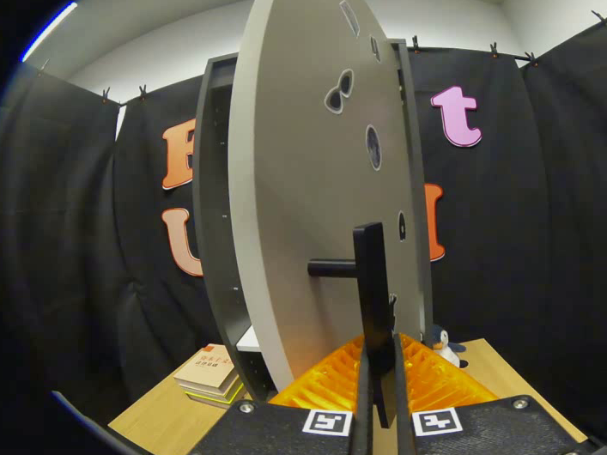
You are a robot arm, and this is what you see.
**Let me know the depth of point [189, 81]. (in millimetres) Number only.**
1029

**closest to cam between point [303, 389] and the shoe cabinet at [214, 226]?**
point [303, 389]

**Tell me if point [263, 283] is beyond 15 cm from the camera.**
no

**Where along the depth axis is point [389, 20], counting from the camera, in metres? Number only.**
0.962

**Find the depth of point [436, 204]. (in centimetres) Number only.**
86.3

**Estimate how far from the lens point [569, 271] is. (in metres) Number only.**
0.689

